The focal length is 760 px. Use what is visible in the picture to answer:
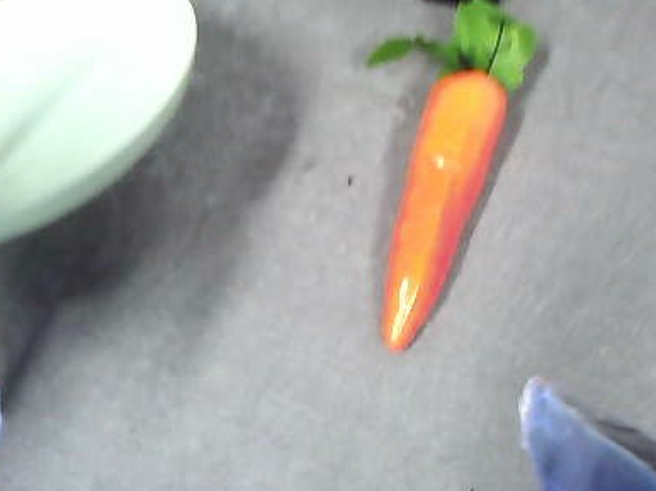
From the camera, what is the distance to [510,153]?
0.399m

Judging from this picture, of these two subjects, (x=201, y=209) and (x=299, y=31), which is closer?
(x=201, y=209)

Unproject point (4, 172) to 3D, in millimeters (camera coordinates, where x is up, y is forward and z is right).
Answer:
(35, 354, -153)

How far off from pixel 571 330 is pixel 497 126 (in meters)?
0.101

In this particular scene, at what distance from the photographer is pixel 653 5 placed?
0.427 metres

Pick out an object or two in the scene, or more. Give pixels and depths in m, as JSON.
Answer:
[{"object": "carrot", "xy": [441, 196], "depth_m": 0.362}]

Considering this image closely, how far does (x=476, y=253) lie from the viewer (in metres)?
0.378

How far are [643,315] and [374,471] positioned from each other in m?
0.139

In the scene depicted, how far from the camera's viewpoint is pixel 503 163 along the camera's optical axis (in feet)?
1.301

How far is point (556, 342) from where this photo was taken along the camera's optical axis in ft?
1.164

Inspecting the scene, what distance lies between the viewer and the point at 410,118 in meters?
0.414

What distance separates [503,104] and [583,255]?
8.1cm

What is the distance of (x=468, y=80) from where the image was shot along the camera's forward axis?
37.3 centimetres

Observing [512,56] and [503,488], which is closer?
[503,488]

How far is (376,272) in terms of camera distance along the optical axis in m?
0.378

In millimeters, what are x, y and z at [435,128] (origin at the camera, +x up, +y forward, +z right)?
(56, 371, 51)

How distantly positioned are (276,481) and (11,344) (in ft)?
0.503

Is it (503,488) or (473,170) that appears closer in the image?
(503,488)
